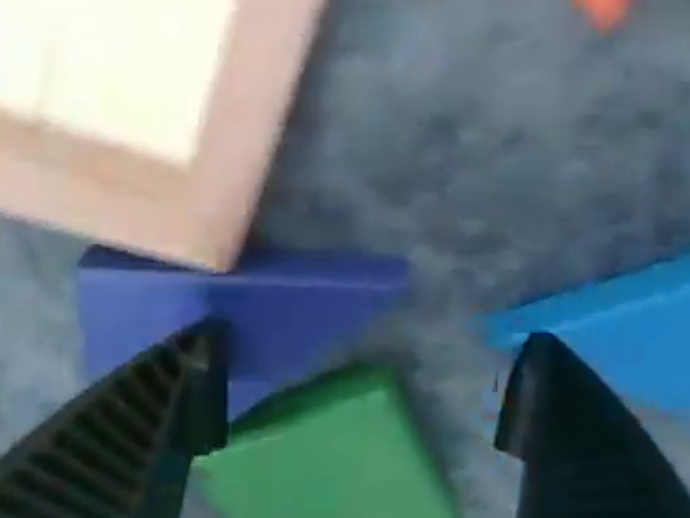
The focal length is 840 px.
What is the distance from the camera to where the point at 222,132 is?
10.5 cm

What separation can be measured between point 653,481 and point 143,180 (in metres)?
0.071

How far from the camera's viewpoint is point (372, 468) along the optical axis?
13.9 cm

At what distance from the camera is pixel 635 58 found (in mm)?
112

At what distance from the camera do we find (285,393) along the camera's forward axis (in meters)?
0.140

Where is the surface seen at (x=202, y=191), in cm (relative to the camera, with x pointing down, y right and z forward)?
(-0.9, -1.9, 10.9)

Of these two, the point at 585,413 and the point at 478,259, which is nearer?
the point at 585,413

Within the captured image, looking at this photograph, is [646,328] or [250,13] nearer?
[250,13]

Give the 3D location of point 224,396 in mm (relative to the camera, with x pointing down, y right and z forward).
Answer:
(19, -16, 115)

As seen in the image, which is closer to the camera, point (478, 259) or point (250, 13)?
point (250, 13)

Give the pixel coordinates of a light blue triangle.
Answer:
(672, 319)

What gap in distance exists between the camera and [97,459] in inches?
3.76

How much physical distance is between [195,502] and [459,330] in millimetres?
60

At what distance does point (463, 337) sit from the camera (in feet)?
0.448

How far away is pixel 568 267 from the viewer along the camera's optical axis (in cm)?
13.0

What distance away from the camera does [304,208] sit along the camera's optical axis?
0.123 meters

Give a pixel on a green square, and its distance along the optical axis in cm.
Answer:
(328, 474), 14.0 cm

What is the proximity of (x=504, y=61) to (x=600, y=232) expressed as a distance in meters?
0.031

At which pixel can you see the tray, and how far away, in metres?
(295, 13), 0.098 metres
